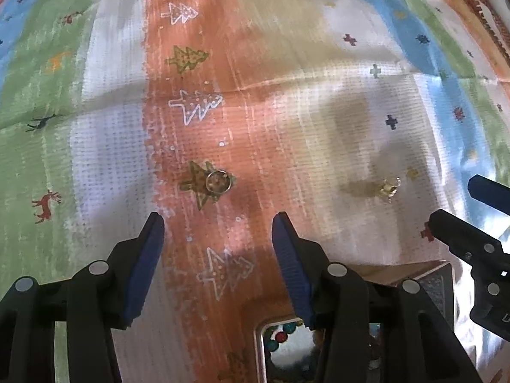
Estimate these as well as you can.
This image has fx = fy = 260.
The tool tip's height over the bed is 54 millimetres.
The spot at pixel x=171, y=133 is 0 millimetres above the bed.
